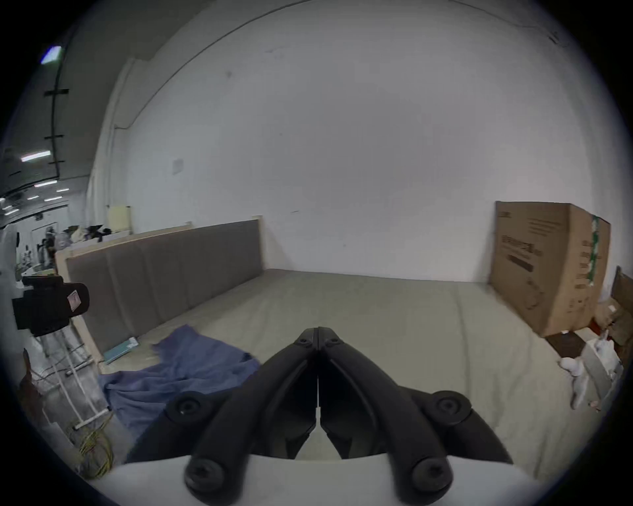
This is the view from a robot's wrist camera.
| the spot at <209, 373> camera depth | 368 mm |
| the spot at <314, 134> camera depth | 1009 mm |
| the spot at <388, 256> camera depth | 1033 mm |
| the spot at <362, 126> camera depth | 900 mm |
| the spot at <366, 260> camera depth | 1085 mm |
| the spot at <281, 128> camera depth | 1067 mm |
